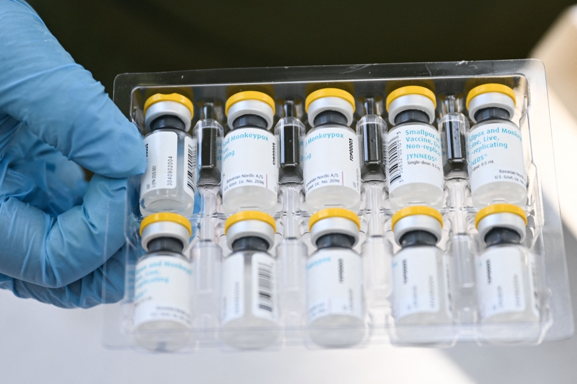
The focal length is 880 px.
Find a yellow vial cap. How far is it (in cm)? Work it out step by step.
Position in the image: (499, 210)
Opposite edges: (475, 215), (524, 210)
Apparent size = sqrt((524 - 475)^2 + (215 - 210)^2) = 49 px
True size: about 1.4 cm
Distance = focal length * true size / apparent size = 880 * 1.4 / 49 = 25.1 cm
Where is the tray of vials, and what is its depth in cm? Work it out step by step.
Position in the image: (341, 209)
Opposite edges: (127, 215), (556, 202)
Apparent size = sqrt((556 - 127)^2 + (215 - 202)^2) = 429 px
True size: about 12.1 cm
Distance = focal length * true size / apparent size = 880 * 12.1 / 429 = 24.8 cm
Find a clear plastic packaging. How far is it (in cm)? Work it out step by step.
Position in the image: (373, 215)
Opposite edges: (127, 208), (559, 222)
Apparent size = sqrt((559 - 127)^2 + (222 - 208)^2) = 432 px
True size: about 12.5 cm
Distance = focal length * true size / apparent size = 880 * 12.5 / 432 = 25.5 cm
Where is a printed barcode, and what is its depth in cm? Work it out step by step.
Position in the image: (265, 287)
Opposite edges: (264, 263), (266, 310)
Apparent size = sqrt((266 - 264)^2 + (310 - 263)^2) = 47 px
True size: about 1.2 cm
Distance = focal length * true size / apparent size = 880 * 1.2 / 47 = 22.5 cm
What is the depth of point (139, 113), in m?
0.271
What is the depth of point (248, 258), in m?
0.239
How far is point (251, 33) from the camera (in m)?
0.306
